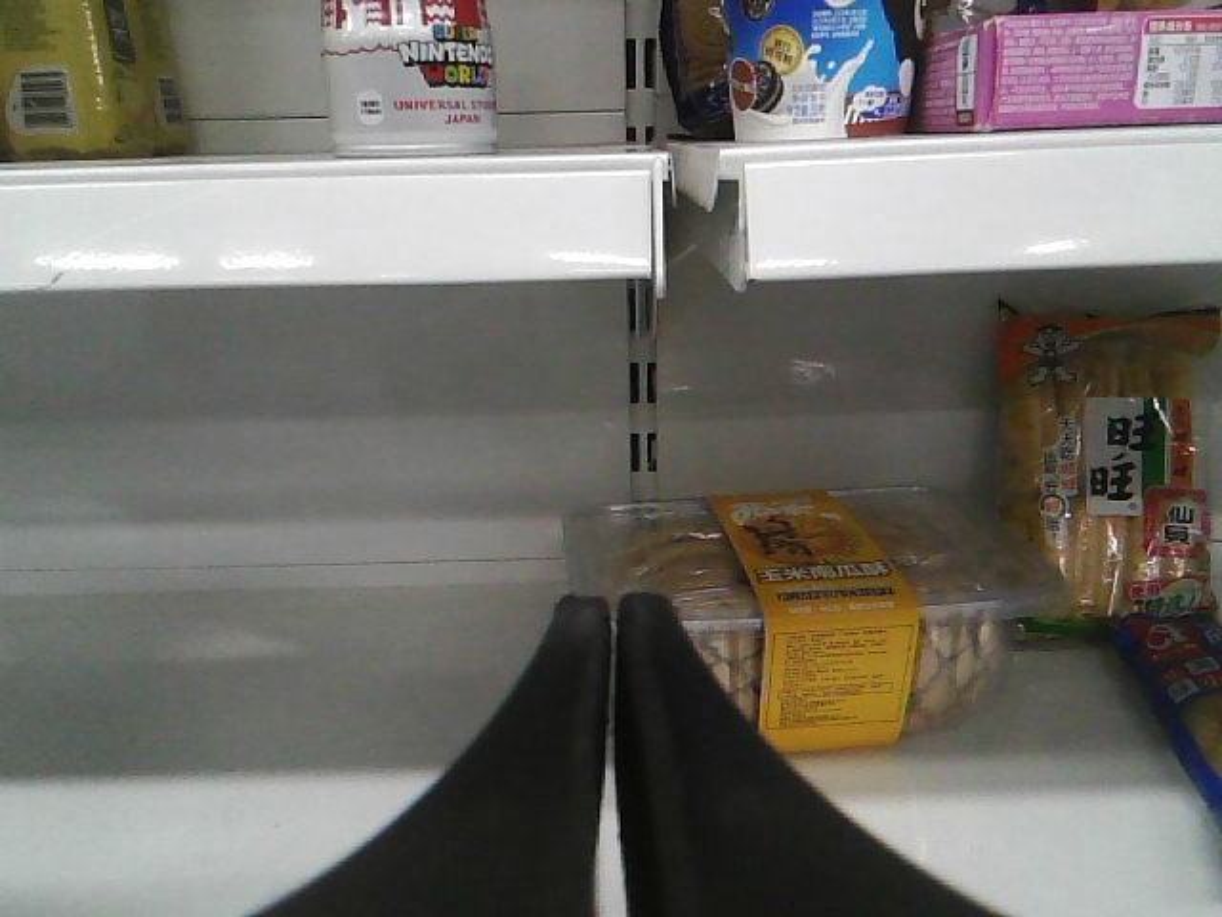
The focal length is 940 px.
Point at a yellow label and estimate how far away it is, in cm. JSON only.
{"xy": [842, 612], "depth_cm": 43.0}
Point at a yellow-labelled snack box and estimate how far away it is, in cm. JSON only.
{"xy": [974, 577], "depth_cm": 46.3}
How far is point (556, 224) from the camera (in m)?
0.242
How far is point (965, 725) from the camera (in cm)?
49.2
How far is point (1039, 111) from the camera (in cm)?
30.1
